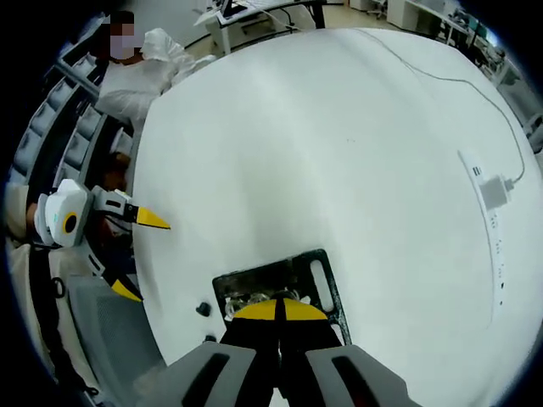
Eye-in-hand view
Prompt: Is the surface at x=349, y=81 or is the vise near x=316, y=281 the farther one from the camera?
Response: The surface at x=349, y=81.

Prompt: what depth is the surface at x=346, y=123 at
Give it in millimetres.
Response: 207mm.

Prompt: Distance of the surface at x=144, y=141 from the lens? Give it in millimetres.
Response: 312mm.

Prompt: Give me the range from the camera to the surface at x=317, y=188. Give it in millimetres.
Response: 199mm.

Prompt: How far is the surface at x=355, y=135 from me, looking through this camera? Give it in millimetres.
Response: 202mm.

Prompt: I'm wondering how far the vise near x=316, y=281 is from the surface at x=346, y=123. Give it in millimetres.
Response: 201mm.

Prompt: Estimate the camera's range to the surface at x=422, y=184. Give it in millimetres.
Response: 170mm.

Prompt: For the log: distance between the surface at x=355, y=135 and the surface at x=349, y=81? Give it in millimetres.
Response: 121mm.

